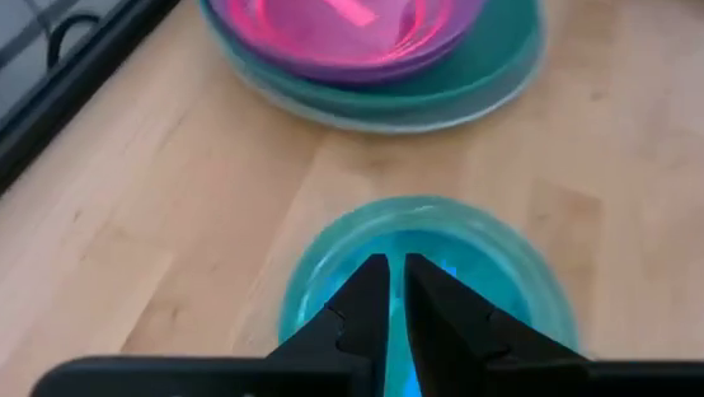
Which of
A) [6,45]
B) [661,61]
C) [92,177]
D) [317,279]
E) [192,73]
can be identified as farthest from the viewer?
[6,45]

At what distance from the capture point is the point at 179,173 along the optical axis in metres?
0.260

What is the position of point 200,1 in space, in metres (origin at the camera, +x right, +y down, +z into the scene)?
(-0.101, -0.130, 0.275)

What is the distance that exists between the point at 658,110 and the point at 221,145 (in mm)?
326

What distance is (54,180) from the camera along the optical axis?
0.252 meters

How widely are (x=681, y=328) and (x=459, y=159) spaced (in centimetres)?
16.3

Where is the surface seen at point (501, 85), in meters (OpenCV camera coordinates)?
(0.104, -0.079, 0.287)

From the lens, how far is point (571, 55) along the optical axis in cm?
33.5

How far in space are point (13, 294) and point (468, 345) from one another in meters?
0.254

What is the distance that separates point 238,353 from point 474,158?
0.626 ft

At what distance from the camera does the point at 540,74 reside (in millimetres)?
322

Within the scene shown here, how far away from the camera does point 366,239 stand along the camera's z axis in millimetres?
246

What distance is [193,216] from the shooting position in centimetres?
24.6

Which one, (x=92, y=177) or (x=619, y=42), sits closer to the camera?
(x=92, y=177)

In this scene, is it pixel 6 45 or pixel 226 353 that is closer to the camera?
pixel 226 353

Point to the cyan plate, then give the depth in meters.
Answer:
(506, 280), 0.237 meters

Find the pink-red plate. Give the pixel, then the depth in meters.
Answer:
(341,6), 0.298 meters

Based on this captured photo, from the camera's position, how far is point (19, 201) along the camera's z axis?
24.4 centimetres

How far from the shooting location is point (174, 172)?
260 mm
